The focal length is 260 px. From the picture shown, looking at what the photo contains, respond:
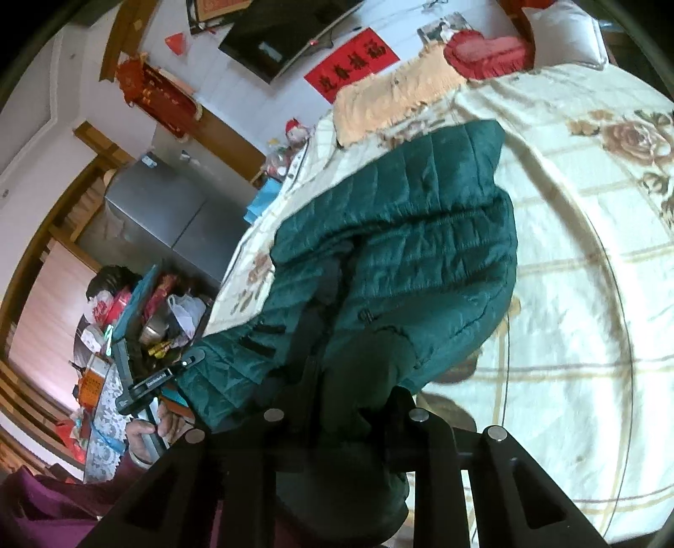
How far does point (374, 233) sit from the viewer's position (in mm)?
354

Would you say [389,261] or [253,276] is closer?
[389,261]

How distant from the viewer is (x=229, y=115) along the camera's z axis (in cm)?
132.1

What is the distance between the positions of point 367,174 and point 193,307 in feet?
5.515

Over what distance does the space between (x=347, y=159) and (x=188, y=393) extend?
31.46 inches

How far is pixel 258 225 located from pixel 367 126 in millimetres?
644

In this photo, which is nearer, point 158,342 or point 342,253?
point 342,253

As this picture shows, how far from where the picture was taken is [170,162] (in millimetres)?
1702

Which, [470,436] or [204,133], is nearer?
[470,436]

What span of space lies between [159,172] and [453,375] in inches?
86.37

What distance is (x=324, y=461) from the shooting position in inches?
2.85

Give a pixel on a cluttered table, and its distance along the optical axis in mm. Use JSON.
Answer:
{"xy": [127, 329], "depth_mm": 1232}

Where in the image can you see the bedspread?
(590, 295)

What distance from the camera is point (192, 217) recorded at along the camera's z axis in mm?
1642

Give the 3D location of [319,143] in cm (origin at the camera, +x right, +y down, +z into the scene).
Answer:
(-9.4, -75.0, 109.3)

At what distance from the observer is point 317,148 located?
1095mm

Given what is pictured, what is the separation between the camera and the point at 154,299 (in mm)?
1442

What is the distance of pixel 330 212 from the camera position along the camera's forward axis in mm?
379

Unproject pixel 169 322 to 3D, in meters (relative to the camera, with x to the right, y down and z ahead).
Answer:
(-1.193, 0.163, 1.541)
